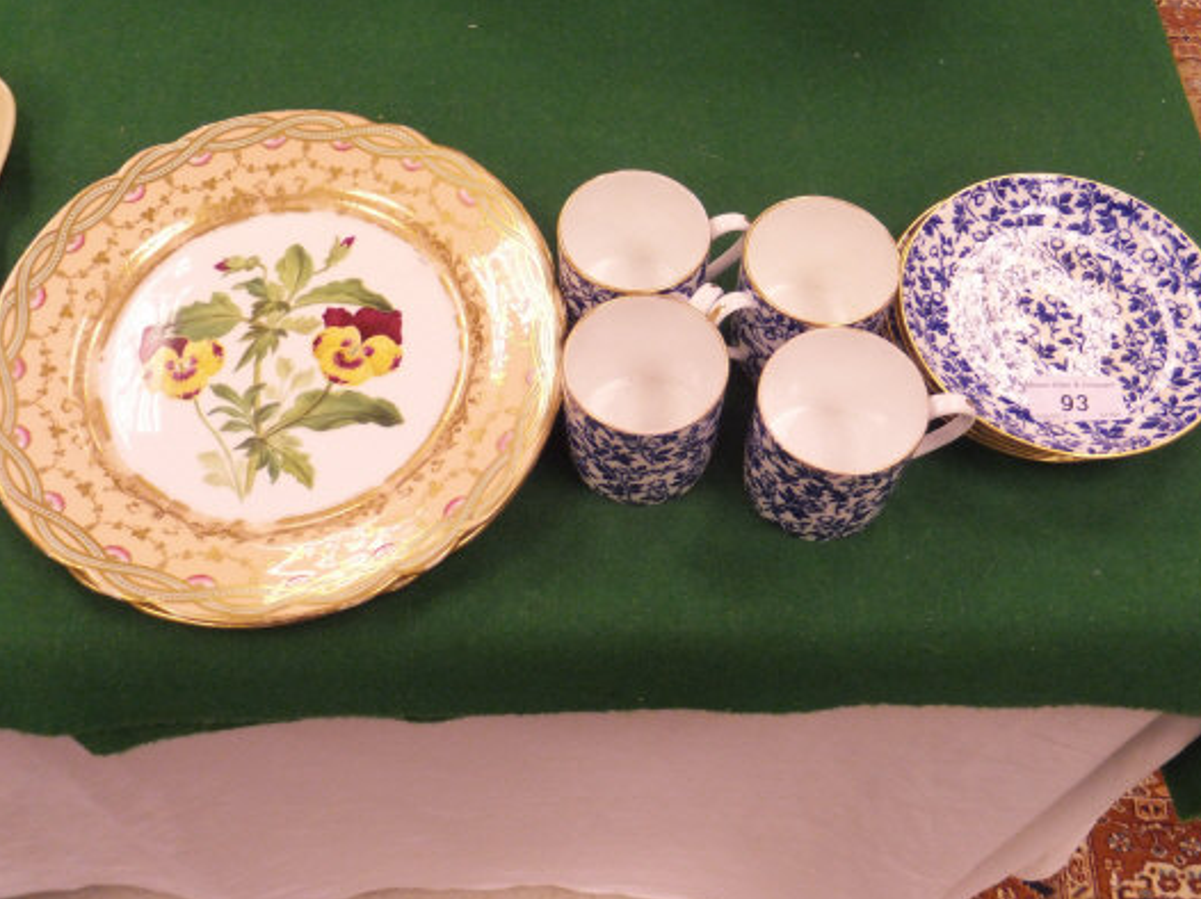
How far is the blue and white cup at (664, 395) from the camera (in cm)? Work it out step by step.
Edges: (652, 294), (652, 504)
Actual size ≈ 11.4 cm
Apparent size = 504 − 294 = 210 px
Focal length ≈ 980 px
Depth = focal length × actual size ÷ apparent size = 980 × 11.4 ÷ 210 = 53.2 cm
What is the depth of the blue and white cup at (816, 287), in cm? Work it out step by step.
Edges: (756, 217), (756, 378)
Actual size ≈ 9.5 cm
Apparent size = 378 − 217 = 161 px
Depth = focal length × actual size ÷ apparent size = 980 × 9.5 ÷ 161 = 57.8 cm
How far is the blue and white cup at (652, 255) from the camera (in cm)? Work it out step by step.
Edges: (555, 227), (747, 227)
Actual size ≈ 11.6 cm
Apparent size = 747 − 555 = 192 px
Depth = focal length × actual size ÷ apparent size = 980 × 11.6 ÷ 192 = 59.2 cm
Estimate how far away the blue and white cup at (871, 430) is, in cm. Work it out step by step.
Edges: (752, 505), (911, 359)
Actual size ≈ 11.7 cm
Apparent size = √((911 − 752)² + (505 − 359)²) = 216 px
Depth = focal length × actual size ÷ apparent size = 980 × 11.7 ÷ 216 = 53.1 cm
